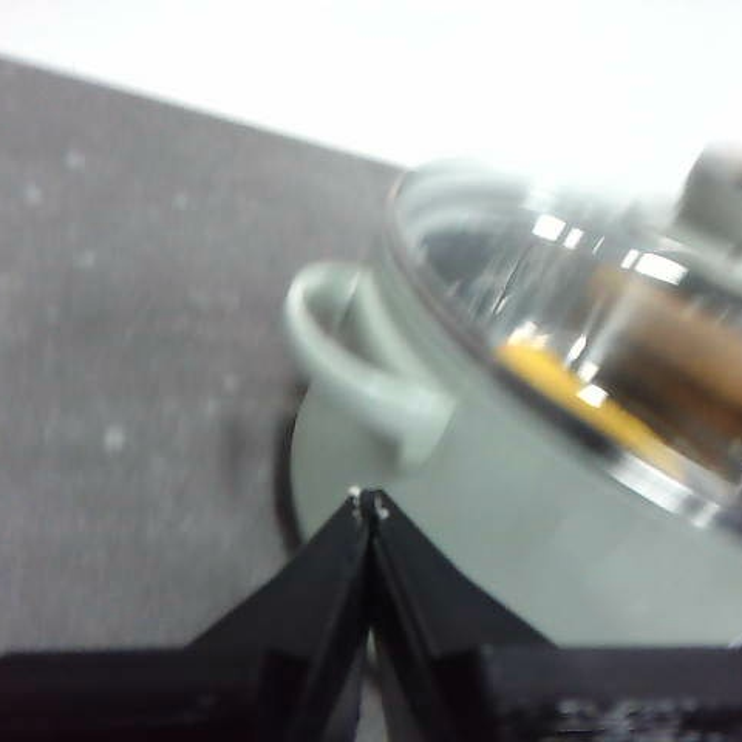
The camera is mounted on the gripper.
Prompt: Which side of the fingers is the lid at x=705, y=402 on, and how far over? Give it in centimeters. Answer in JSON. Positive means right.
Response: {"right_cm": 16.5}

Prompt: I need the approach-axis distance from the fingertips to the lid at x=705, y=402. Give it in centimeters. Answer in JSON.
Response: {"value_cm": 20.4}

